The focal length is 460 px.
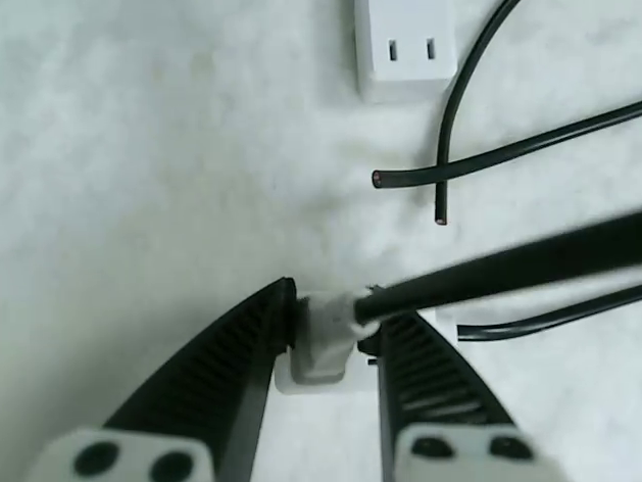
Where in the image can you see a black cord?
(504, 264)

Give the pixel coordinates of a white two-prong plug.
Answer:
(325, 328)

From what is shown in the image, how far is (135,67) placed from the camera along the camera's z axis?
0.156m

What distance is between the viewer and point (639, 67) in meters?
0.156

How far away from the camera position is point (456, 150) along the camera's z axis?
0.517ft

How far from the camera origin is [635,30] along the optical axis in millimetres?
157

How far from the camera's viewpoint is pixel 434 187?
158mm

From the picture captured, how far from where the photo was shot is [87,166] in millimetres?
155

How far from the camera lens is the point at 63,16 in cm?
15.5

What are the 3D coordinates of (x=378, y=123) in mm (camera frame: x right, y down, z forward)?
(19, -40, 157)

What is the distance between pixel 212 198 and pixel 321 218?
37mm

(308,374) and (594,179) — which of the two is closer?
(308,374)

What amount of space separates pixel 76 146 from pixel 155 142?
27 mm

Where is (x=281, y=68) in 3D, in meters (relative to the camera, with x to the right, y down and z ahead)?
(-0.013, -0.058, 0.156)

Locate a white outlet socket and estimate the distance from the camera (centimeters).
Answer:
[404,43], 14.7 centimeters

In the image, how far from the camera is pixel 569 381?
156mm

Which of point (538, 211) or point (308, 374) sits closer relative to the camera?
point (308, 374)

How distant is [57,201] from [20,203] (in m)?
0.013

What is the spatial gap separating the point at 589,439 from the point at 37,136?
211mm

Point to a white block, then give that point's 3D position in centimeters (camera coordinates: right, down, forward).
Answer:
[300,379], at (-0.6, 4.0, 13.5)

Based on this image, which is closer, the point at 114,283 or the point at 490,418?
the point at 490,418
